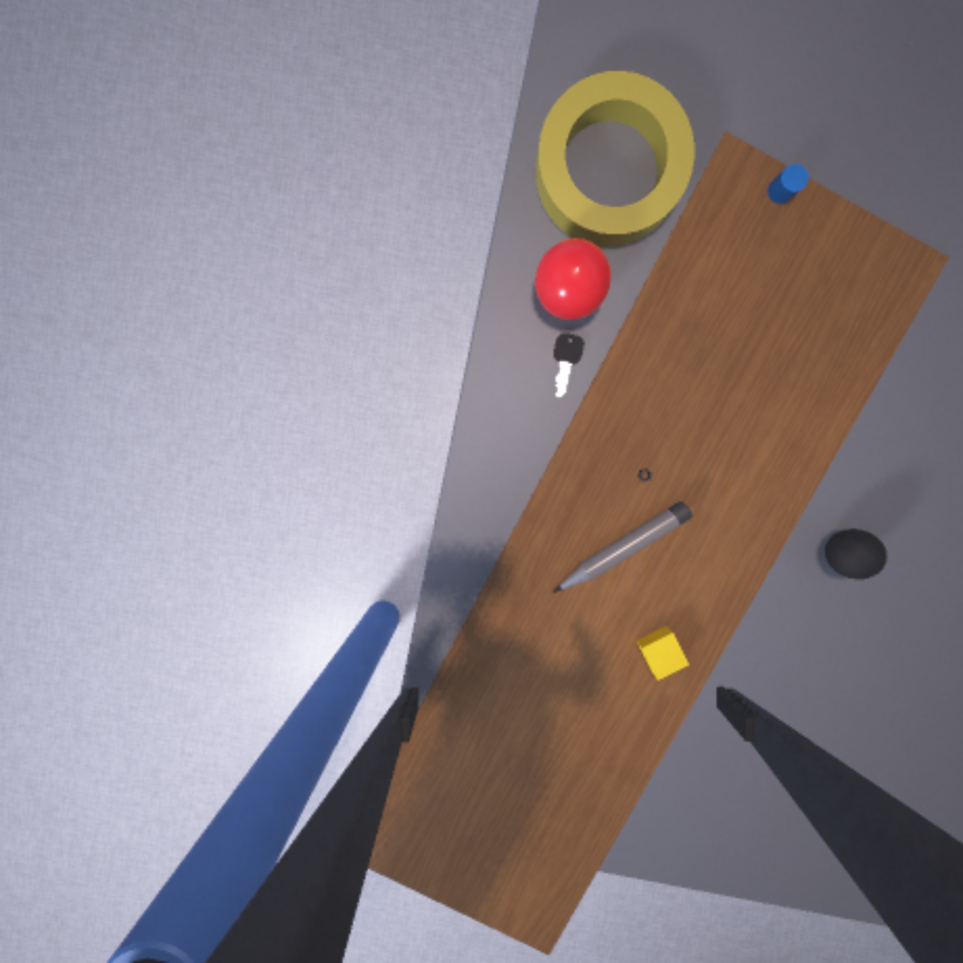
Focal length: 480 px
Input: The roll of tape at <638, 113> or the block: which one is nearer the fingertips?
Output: the block
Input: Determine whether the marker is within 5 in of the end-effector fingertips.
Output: no
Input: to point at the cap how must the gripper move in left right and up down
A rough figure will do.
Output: 8 in to the right, 11 in up
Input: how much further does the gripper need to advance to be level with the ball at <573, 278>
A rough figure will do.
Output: 8 in
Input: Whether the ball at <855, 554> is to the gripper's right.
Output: yes
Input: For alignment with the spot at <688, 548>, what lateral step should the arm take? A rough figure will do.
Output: 6 in to the right
